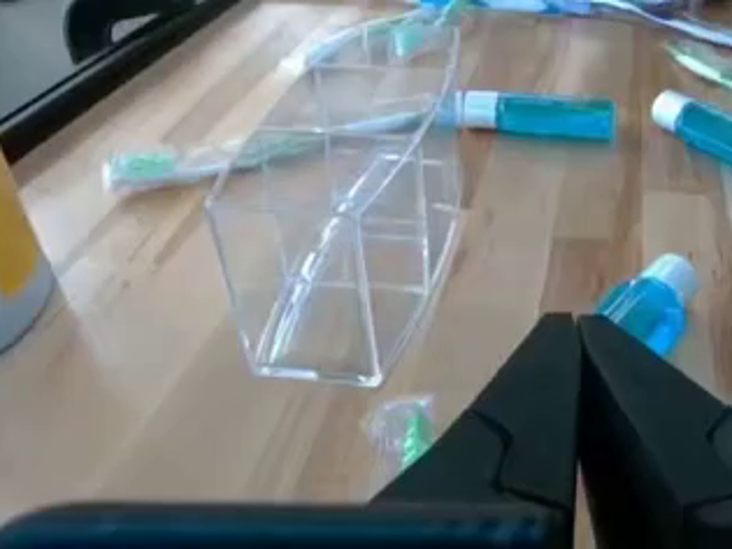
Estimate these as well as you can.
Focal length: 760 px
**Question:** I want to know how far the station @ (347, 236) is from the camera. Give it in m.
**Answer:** Approx. 0.389 m

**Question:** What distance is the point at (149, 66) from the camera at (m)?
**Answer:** Approx. 0.620 m

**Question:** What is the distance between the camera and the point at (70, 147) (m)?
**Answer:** Approx. 0.503 m

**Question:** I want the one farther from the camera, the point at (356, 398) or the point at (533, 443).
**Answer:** The point at (356, 398)

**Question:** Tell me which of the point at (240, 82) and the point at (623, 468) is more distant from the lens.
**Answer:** The point at (240, 82)

